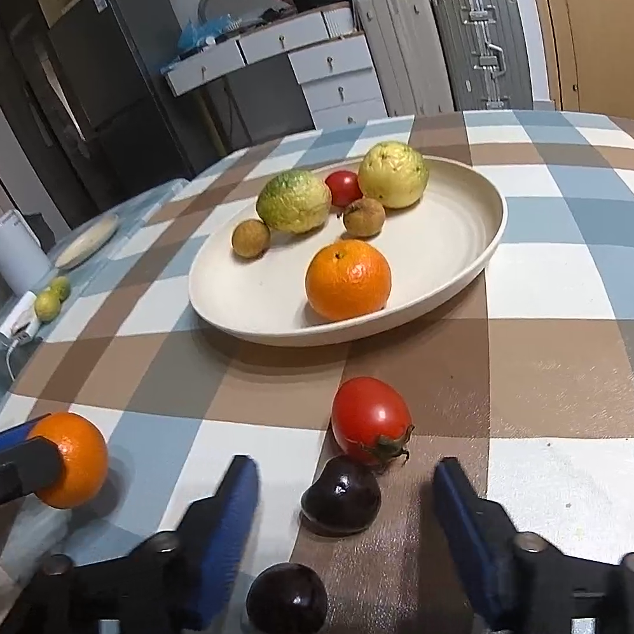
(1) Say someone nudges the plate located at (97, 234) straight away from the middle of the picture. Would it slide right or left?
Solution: left
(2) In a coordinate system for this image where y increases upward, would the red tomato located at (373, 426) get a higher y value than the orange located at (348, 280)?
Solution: no
